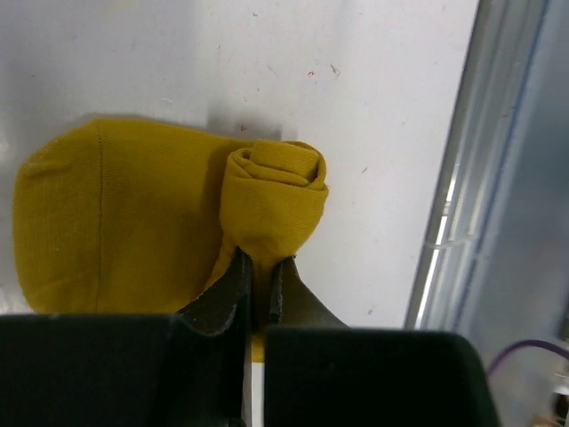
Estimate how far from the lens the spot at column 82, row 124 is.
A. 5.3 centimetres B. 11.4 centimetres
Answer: B
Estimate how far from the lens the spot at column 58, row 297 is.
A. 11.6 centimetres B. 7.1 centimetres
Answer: A
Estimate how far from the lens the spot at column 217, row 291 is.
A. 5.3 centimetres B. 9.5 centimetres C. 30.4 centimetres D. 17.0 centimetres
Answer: B
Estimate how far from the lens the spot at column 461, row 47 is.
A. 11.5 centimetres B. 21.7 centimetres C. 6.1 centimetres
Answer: B
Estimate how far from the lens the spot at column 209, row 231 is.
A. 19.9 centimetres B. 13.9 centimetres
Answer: B
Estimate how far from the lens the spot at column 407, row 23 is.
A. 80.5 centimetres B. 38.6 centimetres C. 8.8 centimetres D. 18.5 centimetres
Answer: D
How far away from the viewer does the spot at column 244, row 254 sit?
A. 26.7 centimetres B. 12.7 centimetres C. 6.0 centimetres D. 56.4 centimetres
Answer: B
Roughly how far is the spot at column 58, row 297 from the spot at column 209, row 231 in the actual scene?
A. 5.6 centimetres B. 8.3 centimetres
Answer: A
